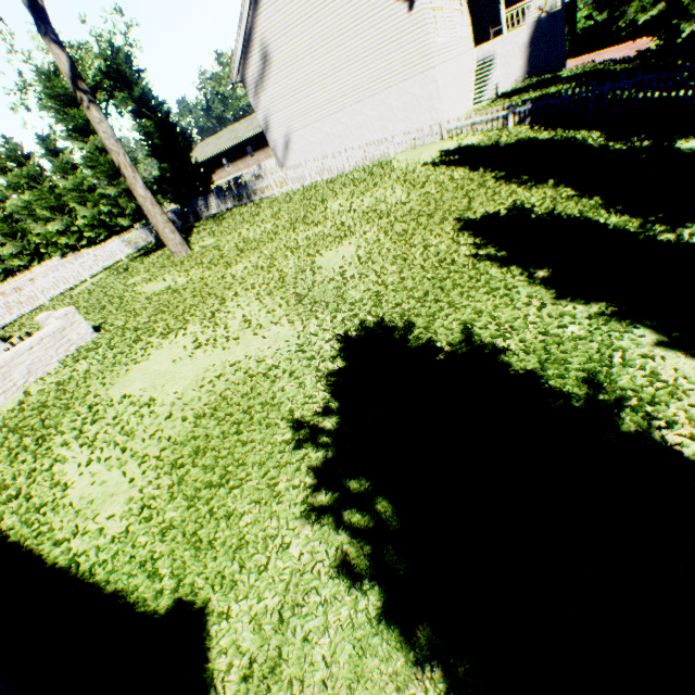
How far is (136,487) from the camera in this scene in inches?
181

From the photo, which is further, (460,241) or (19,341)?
(19,341)

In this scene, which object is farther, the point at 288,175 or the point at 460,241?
the point at 288,175

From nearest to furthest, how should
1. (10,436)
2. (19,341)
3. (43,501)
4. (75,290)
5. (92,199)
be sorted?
(43,501) < (10,436) < (19,341) < (75,290) < (92,199)

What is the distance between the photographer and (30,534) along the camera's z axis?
4.43m

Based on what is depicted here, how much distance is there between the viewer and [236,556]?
3.49 metres

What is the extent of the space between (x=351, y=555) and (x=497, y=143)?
1491 cm

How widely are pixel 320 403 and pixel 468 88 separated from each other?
79.8 ft

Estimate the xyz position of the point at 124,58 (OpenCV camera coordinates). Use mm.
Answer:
(-15954, -20690, 24844)

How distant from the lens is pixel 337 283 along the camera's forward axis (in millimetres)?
7559

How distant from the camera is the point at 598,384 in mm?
4031

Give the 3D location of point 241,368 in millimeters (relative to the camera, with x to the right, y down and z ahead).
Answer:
(-1871, 374, 6141)

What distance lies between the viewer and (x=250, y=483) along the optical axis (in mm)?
4188

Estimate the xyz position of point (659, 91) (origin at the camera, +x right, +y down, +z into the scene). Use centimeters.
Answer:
(1002, -821, 1116)

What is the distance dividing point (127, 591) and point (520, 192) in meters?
10.7

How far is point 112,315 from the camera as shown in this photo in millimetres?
11195

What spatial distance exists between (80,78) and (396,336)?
1553cm

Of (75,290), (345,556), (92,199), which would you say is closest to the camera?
(345,556)

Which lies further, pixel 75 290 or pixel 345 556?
pixel 75 290

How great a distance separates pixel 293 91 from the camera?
18.5 meters

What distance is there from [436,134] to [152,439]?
16.3 meters

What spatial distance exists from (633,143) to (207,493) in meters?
14.2

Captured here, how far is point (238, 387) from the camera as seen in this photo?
563cm
